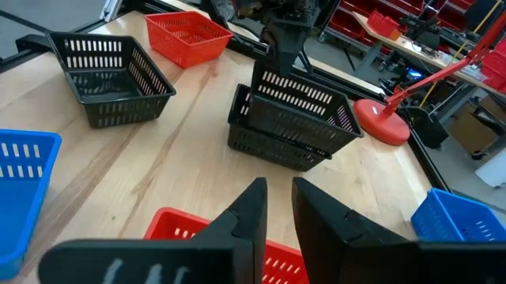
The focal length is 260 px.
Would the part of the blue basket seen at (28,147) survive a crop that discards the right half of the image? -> Yes.
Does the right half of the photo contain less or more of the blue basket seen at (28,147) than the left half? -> Less.
